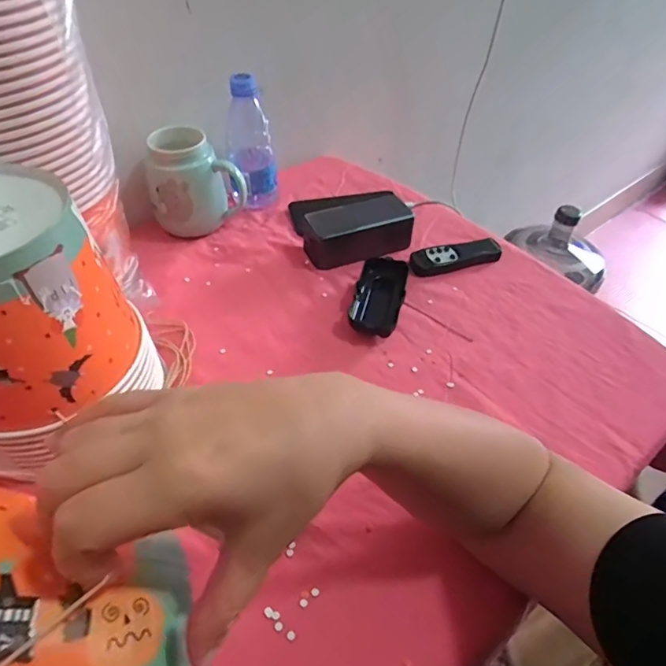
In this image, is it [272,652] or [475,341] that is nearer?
[272,652]

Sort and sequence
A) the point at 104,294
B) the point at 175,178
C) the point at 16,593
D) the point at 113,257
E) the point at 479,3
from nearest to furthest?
the point at 16,593 → the point at 104,294 → the point at 113,257 → the point at 175,178 → the point at 479,3

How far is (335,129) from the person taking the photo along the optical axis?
1233 mm

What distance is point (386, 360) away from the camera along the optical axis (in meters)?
0.51

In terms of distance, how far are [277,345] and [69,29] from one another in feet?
1.03

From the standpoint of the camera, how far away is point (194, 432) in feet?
0.61

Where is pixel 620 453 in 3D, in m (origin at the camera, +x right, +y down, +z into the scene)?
(0.256, 0.108, 0.447)

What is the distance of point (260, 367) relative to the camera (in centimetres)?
49.9

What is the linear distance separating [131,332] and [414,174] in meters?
0.89

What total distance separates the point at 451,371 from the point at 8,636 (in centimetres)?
40.6

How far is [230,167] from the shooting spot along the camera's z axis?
1.984 ft

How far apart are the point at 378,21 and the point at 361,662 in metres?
1.22

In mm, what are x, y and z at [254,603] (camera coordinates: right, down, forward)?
(-55, 188, 349)

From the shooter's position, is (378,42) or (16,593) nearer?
(16,593)

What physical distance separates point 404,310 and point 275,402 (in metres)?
0.37

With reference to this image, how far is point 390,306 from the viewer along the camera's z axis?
55.1cm

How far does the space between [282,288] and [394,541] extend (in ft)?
1.01

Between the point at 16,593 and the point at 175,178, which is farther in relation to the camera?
the point at 175,178

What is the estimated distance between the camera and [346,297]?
56.7 centimetres

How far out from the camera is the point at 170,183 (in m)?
0.58

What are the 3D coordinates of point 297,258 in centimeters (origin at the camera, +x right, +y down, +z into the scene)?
(-4.4, -9.1, 61.5)

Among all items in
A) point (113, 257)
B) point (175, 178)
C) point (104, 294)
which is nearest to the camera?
point (104, 294)

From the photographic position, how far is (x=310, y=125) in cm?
128.3
